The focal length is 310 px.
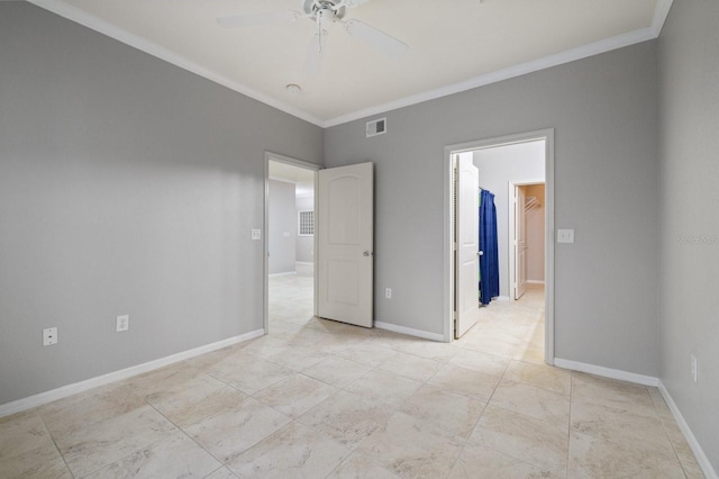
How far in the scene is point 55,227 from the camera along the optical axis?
2.06 meters

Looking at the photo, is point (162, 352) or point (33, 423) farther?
point (162, 352)

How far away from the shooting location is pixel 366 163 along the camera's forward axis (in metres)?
3.62

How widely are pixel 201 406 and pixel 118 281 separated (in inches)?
46.0

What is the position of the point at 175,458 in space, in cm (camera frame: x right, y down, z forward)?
(-93, 110, 155)

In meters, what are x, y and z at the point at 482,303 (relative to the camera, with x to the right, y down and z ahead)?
(1.92, 0.99, 4.76)

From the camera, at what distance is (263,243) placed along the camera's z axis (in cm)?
338

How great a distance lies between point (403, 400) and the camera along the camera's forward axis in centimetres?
208

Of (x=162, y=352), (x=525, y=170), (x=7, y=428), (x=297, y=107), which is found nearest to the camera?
(x=7, y=428)

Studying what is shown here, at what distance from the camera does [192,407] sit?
200 centimetres

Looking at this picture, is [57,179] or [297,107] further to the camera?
[297,107]

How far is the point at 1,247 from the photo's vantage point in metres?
1.87

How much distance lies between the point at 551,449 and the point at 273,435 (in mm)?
1493

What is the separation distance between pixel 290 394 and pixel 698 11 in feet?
10.5

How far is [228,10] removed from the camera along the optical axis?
6.91 ft

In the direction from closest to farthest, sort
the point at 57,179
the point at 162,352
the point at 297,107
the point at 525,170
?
1. the point at 57,179
2. the point at 162,352
3. the point at 297,107
4. the point at 525,170

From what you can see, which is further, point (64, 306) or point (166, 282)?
point (166, 282)

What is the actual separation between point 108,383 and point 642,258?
409 centimetres

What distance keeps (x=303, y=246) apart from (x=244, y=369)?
8183 millimetres

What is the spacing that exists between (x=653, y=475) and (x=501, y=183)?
14.7 ft

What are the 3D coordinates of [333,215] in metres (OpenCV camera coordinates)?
(-0.34, -0.31, 3.96)

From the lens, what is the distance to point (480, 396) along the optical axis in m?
2.13

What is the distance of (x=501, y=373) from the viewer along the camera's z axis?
248cm
